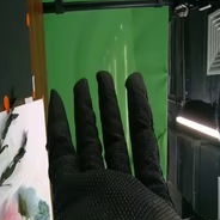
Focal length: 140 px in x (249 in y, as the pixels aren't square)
Question: What's the camera's distance to pixel (42, 68)?
A. 85.4 centimeters
B. 44.4 centimeters
Answer: B

Question: What's the camera's distance to the dark leafy sprig at (9, 170)?
A. 11.8 centimeters
B. 24.5 centimeters
C. 5.7 centimeters
D. 50.8 centimeters
Answer: B

Question: What's the camera's distance to the pale blue-green flower at (28, 202)?
A. 15.9 centimeters
B. 28.4 centimeters
C. 50.5 centimeters
D. 9.0 centimeters
Answer: B

Question: What's the camera's distance to pixel (23, 108)?
A. 30.9 centimeters
B. 3.2 centimeters
C. 14.5 centimeters
D. 6.8 centimeters
Answer: A

Question: What's the camera's distance to pixel (10, 207)?
A. 5.2 centimeters
B. 11.3 centimeters
C. 52.6 centimeters
D. 24.3 centimeters
Answer: D

